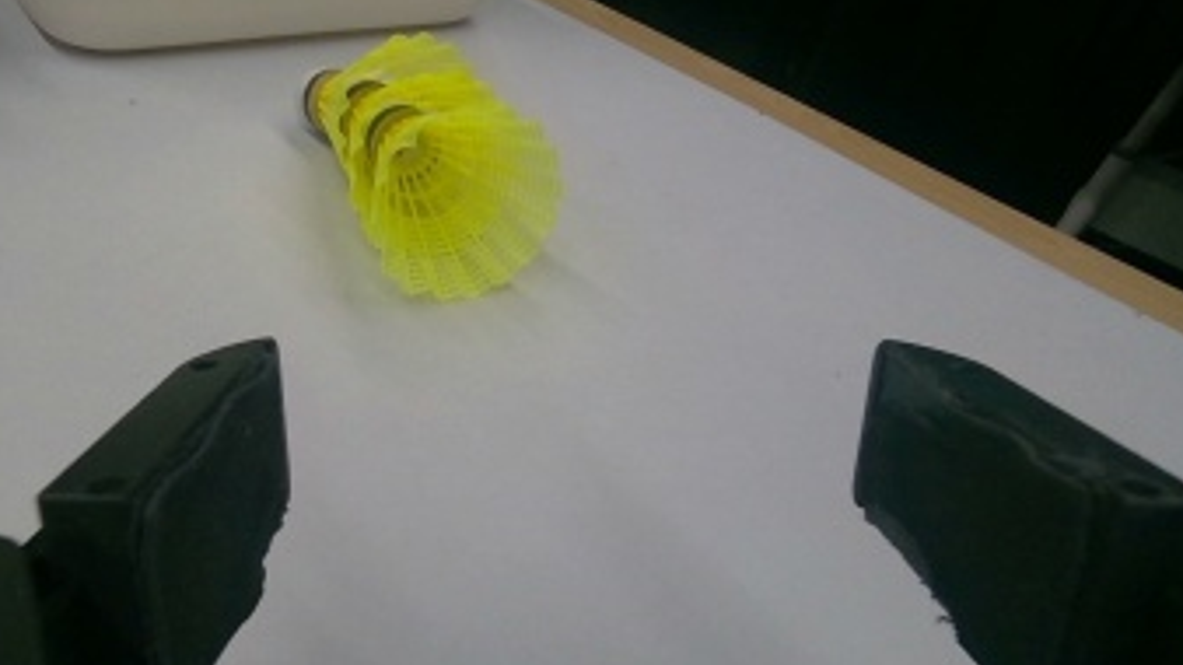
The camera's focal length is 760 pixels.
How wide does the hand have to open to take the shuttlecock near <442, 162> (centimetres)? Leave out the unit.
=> 6.3
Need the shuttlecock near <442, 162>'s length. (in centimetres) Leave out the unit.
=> 9.5
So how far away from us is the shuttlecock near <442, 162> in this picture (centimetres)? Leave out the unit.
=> 25.3
